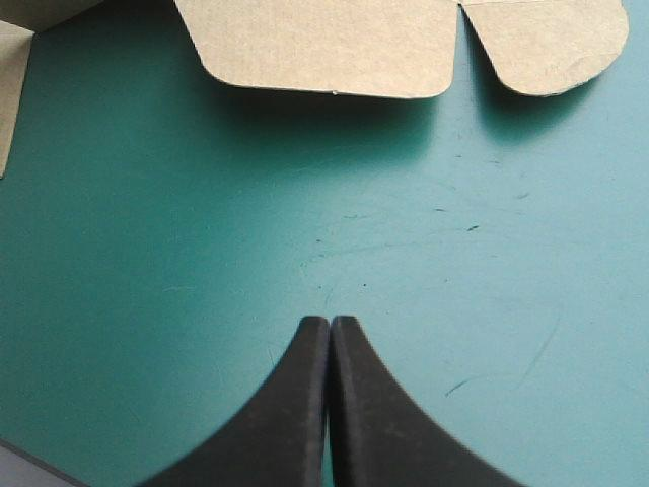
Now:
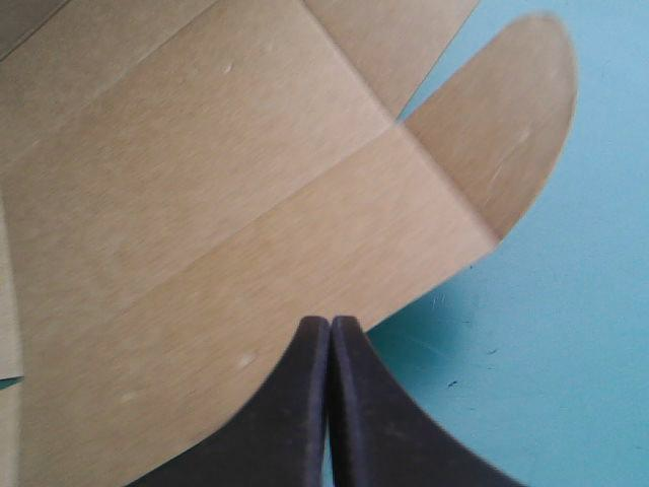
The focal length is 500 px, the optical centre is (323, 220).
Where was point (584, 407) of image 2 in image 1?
[621, 263]
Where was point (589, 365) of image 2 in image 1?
[634, 217]
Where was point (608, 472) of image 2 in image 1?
[641, 334]
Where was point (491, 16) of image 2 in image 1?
out of view
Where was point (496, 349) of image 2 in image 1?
[524, 196]
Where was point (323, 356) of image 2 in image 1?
on the gripper
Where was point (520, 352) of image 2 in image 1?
[553, 200]
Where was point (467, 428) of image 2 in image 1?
[482, 280]
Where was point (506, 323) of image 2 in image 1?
[540, 166]
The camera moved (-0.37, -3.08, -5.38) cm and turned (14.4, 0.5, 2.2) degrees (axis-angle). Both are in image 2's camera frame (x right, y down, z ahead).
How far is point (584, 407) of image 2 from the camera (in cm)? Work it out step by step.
Same point in image 1: (621, 263)
Lens distortion: small
Without the rotation = (621, 263) rotated by (-14.4, -0.5, -2.2) degrees = (634, 382)
Parallax in x = 634 - 584 = 50 px
Pixels from centre = 634 - 323 = 311 px
Depth = (focal length * move right - pixels from centre * move ahead) / parallax = (500 * (-0.37) - 311 * (-5.38)) / 50 = (-185 - (-1673.18)) / 50 = 1488.18 / 50 = 29.8 cm
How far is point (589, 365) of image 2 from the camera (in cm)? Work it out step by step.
Same point in image 1: (634, 217)
Lens distortion: small
Without the rotation = (634, 217) rotated by (-14.4, -0.5, -2.2) degrees = (639, 332)
Parallax in x = 639 - 589 = 50 px
Pixels from centre = 639 - 323 = 316 px
Depth = (focal length * move right - pixels from centre * move ahead) / parallax = (500 * (-0.37) - 316 * (-5.38)) / 50 = (-185 - (-1700.08)) / 50 = 1515.08 / 50 = 30.3 cm
